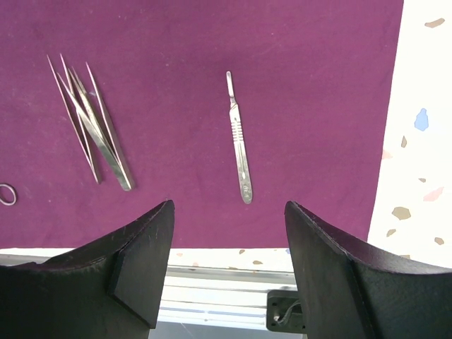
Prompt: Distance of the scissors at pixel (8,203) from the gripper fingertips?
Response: 33.2 centimeters.

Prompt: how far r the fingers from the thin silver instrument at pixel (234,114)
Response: 13.2 centimeters.

